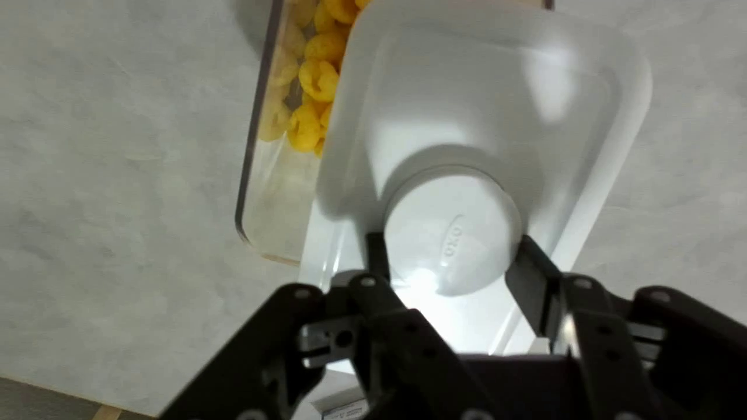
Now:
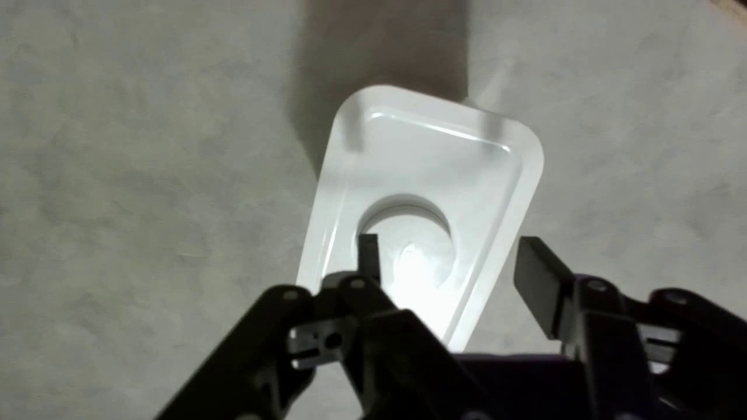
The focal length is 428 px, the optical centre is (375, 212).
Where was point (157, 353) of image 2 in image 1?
[121, 277]
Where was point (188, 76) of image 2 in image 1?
out of view
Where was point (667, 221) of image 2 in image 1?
[706, 89]
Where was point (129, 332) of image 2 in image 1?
[85, 254]
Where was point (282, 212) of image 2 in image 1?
[245, 98]
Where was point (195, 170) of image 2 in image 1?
[130, 45]
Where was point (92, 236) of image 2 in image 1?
[17, 140]
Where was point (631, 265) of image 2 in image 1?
[659, 147]
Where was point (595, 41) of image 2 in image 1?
out of view
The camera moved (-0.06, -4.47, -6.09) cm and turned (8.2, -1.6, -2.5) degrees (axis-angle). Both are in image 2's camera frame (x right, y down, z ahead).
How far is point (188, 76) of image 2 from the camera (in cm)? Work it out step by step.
Match in image 1: out of view, so can't triangulate
Depth by eye ≈ 36.1 cm
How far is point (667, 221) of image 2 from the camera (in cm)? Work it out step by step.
Match in image 1: (706, 89)
Lens distortion: small
With the camera's turn undone = (706, 89) rotated by (-8.2, 1.6, 2.5) degrees = (720, 166)
Shift in y = 166 − 221 = -55 px
Pixels from centre = 166 − 212 = -46 px
Depth = (focal length × move down − pixels from centre × move ahead) ÷ shift = (428 × (-4.47) − (-46) × (-6.09)) ÷ (-55) = (-1913.16 − 280.14) ÷ (-55) = -2193.3 ÷ (-55) = 39.9 cm
